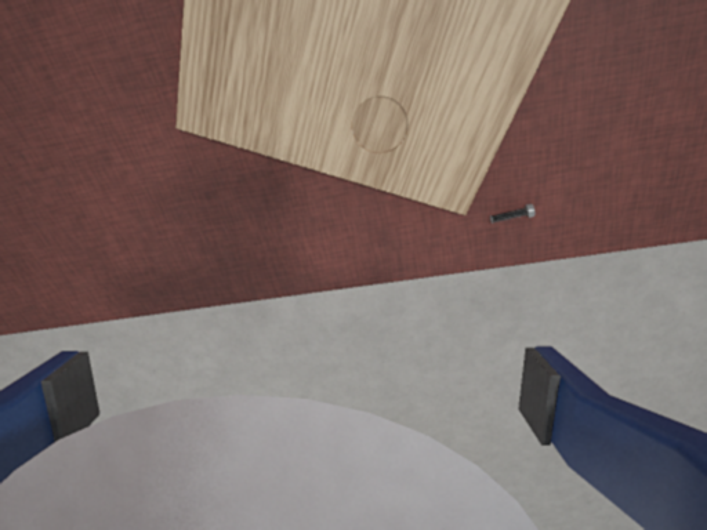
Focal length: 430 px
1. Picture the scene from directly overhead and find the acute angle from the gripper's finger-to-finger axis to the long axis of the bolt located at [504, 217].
17 deg
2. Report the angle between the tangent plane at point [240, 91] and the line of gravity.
90 deg
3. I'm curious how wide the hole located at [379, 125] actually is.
35 millimetres
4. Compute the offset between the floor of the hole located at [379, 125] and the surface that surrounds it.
4 millimetres
